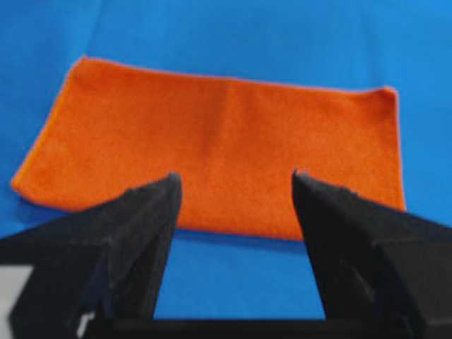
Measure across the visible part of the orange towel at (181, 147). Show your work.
True size ≈ 30.3 cm
Edges: (41, 133), (400, 170)
Size in pixels = sqrt((400 - 41)^2 + (170 - 133)^2) = 361 px
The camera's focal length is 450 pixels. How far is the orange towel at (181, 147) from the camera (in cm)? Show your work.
Distance from the camera = focal length * true size / size in pixels = 450 * 30.3 / 361 = 37.8 cm
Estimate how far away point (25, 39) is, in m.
0.448
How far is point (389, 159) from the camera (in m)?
0.374
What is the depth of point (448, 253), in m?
0.080
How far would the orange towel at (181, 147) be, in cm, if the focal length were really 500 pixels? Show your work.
Distance from the camera = focal length * true size / size in pixels = 500 * 30.3 / 361 = 42.0 cm
